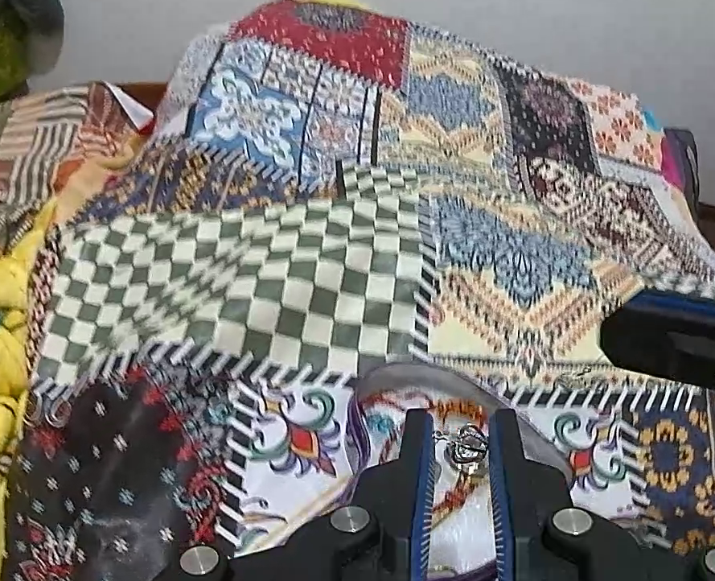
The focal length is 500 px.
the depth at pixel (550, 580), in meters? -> About 0.063 m.
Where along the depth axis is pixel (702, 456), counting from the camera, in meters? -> It's 0.227 m away.
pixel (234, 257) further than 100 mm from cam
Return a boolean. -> true
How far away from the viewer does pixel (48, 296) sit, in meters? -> 0.280 m.
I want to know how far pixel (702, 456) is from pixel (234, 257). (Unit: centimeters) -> It's about 29.9 cm.
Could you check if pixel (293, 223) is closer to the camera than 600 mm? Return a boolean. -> true
